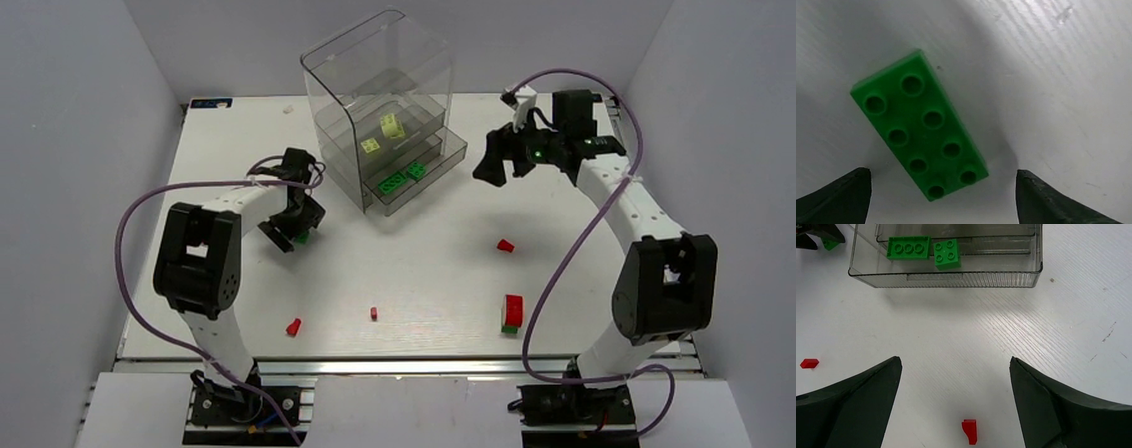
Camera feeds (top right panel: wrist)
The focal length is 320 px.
the green brick at column 919, row 124 width across	3.2 centimeters
measured depth of the green brick at column 919, row 124	13.0 centimeters
